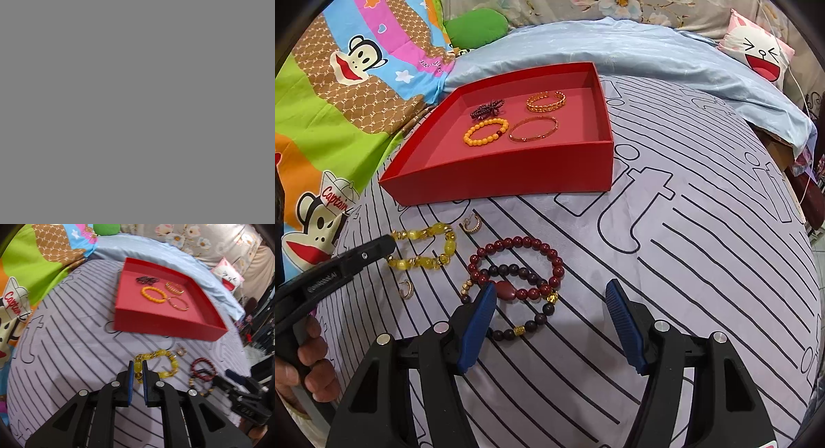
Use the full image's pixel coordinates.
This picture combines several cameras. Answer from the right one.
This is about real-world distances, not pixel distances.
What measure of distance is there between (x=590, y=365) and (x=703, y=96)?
0.431m

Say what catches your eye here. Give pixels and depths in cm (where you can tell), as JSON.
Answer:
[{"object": "red tray", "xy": [516, 172], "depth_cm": 15.5}, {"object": "striped grey sheet", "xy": [687, 241], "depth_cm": 13.5}, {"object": "pink face cushion", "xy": [759, 52]}, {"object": "thin copper bangle", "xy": [534, 130]}, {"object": "blue cover", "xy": [619, 49]}, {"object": "dark bead bracelet", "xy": [530, 324]}]

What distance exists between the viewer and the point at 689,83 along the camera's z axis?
31.6 centimetres

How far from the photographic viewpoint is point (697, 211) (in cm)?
14.5

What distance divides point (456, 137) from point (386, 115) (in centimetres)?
31.2

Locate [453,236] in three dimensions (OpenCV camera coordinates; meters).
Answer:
(-0.087, 0.005, 0.176)

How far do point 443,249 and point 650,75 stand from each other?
50.5cm

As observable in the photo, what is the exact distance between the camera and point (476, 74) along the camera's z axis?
403 millimetres

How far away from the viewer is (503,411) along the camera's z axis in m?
0.100

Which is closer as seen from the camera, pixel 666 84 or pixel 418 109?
pixel 666 84

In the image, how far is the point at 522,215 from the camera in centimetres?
17.4

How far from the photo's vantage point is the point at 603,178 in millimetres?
154

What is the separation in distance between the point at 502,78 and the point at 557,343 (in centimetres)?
36.7

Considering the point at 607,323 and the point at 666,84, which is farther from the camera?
the point at 666,84

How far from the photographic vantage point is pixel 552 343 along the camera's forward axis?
0.121m

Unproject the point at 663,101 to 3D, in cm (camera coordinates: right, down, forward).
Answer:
(16.6, -19.2, 23.9)

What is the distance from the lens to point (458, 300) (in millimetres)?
147

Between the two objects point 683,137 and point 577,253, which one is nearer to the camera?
point 577,253
